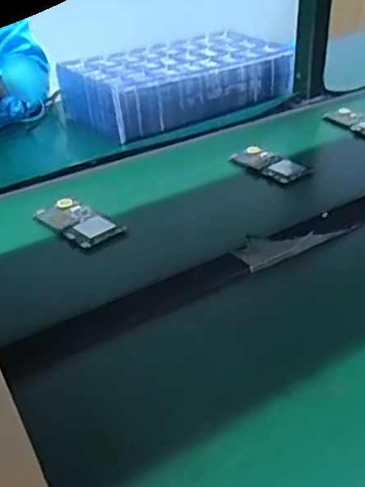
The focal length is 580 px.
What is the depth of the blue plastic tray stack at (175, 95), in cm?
105.3
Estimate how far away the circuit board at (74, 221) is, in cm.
72.6
